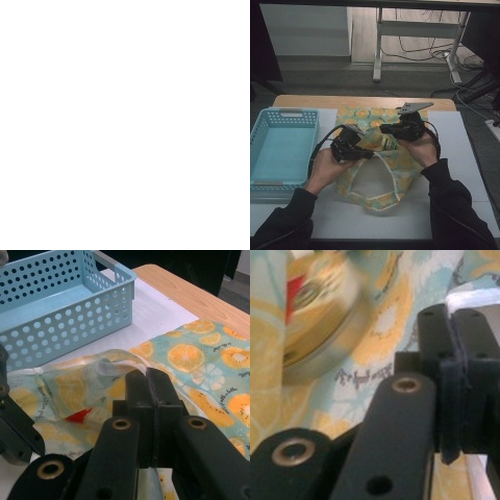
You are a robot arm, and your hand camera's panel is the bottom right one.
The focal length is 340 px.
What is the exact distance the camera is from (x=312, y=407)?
0.19m

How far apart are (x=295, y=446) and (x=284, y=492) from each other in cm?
1.1

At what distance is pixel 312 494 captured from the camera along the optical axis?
5.3 centimetres

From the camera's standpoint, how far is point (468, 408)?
82mm

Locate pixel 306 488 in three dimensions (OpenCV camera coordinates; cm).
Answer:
(-1.0, 1.7, 5.3)

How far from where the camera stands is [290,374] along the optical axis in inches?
7.55

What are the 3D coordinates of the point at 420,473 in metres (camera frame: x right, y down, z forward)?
(0.007, 0.015, 0.054)

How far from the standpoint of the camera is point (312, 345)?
0.617 feet

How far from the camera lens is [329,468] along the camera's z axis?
6.0 cm

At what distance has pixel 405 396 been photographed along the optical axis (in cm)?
7.2

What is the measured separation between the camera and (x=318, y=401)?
0.19 meters

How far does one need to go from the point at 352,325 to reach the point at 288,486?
14.5 centimetres

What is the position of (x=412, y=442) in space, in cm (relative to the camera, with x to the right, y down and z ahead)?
(0.7, 1.2, 6.0)

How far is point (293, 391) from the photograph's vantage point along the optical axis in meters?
0.20
